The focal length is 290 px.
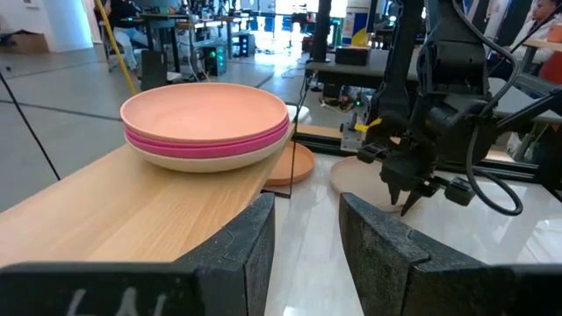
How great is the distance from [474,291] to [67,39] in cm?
648.7

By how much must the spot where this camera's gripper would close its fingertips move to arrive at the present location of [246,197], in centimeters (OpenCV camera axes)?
(-4.7, 1.7, 17.5)

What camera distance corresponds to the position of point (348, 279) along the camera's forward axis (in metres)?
0.378

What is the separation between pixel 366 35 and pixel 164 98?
95.5 cm

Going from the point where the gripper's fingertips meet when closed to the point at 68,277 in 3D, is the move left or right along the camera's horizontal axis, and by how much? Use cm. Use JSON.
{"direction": "left", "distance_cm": 3.6}

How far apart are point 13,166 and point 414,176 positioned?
268.4cm

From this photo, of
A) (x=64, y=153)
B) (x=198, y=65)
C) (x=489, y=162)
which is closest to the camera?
(x=489, y=162)

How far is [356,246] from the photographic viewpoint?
3.44 inches

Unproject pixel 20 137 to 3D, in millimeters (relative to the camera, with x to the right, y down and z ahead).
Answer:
(-2260, -201, 2418)

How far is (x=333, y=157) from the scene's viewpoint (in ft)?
2.235

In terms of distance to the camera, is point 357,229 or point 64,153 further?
point 64,153

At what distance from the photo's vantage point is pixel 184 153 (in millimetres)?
275

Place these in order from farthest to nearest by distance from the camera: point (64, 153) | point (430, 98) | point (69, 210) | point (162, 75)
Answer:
point (162, 75)
point (64, 153)
point (430, 98)
point (69, 210)

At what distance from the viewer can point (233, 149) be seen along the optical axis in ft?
0.936

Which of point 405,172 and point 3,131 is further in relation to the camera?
point 3,131

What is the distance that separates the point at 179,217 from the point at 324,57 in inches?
36.25

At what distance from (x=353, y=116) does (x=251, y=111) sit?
51.2 centimetres

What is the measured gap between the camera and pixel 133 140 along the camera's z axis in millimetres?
297

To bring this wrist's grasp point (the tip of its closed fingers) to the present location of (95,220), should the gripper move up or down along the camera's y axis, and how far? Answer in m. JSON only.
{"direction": "down", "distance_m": 0.033}

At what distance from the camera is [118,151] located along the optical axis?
0.351 metres

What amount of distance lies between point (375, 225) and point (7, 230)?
0.292m

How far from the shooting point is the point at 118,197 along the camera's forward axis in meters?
0.271

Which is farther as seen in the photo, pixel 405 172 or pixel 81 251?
pixel 405 172

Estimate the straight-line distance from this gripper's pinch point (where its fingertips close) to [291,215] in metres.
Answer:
0.387

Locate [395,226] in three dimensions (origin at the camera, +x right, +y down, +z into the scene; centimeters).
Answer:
(3.0, 1.8, 7.5)

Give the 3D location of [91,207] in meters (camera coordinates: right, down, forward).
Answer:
(-0.175, 0.043, 0.257)

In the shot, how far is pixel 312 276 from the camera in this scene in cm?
38.1
